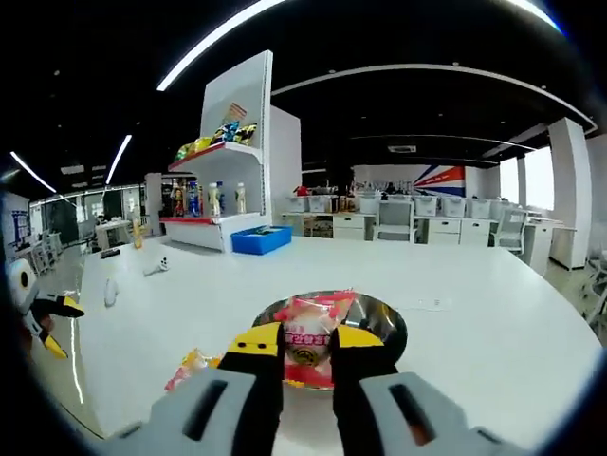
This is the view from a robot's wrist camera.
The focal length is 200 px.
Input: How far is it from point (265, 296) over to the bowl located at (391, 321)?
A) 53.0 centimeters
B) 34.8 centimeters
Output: B)
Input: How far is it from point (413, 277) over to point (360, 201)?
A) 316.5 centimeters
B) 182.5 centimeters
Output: B)
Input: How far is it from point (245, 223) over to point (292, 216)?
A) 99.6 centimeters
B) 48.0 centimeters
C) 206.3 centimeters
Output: C)
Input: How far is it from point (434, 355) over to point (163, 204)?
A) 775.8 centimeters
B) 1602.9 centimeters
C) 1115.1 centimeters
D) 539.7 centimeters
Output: A)
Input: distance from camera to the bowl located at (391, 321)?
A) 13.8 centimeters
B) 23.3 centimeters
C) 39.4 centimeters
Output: B)
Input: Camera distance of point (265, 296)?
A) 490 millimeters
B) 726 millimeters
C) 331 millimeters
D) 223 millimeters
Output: A)
